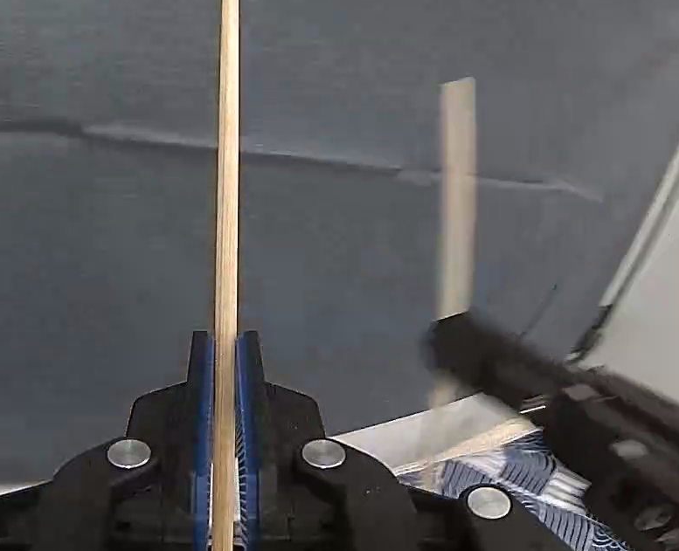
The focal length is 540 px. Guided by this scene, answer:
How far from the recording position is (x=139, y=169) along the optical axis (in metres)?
0.254

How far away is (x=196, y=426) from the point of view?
0.282 ft

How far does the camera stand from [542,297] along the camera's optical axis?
2.097 feet

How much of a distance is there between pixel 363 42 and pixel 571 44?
0.226 m

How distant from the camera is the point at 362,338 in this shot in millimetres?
460

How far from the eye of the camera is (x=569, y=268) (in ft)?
2.107

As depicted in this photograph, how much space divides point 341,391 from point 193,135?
0.311 m

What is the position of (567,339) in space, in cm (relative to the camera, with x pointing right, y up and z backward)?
(37.4, -10.8, -81.8)

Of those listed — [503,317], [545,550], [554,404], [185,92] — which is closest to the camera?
[545,550]

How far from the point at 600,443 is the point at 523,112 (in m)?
0.345

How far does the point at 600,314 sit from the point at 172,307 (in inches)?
30.87

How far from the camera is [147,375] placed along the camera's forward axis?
349 mm

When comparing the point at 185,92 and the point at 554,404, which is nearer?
the point at 554,404

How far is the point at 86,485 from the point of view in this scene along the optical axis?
0.223 ft

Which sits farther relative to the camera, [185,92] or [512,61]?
[512,61]

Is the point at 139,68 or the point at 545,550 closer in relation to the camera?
the point at 545,550

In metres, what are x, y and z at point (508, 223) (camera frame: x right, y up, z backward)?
(0.159, 0.044, -0.485)

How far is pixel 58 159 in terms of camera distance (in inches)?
8.86

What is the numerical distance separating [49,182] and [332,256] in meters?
0.199

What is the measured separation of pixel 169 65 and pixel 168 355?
0.198 meters

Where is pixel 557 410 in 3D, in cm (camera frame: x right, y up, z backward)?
(5.9, -3.6, -13.2)

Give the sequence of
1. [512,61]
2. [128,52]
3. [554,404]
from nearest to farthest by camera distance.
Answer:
1. [554,404]
2. [128,52]
3. [512,61]

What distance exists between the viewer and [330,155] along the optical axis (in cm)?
31.9
